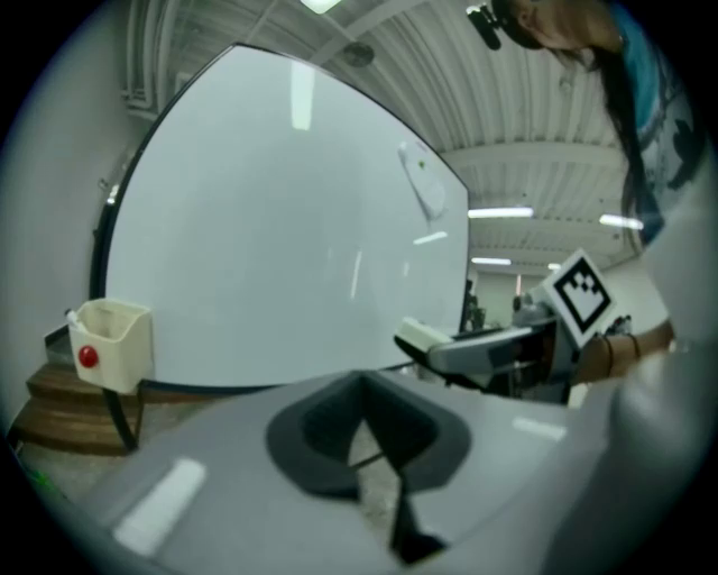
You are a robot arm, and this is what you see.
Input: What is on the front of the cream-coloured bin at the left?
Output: A round red object
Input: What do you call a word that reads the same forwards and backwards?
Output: A palindrome
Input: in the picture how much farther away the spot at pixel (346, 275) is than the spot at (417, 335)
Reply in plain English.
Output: In this image, the spot at pixel (346, 275) is behind the spot at (417, 335) by roughly 23.1 cm.
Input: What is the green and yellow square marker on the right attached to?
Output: The square marker is black and white, not green and yellow, and it is on the device at the right.
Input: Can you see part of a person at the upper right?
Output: Yes, part of a person is visible at the upper right.
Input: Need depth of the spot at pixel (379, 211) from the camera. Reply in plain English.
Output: From the viewpoint of this photo, the spot at pixel (379, 211) is 44.6 cm away.
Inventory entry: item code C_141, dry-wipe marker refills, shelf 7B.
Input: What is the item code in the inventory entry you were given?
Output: C_141
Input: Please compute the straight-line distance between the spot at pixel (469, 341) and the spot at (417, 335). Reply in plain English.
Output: Between the spot at pixel (469, 341) and the spot at (417, 335), the distance is 5.2 cm.
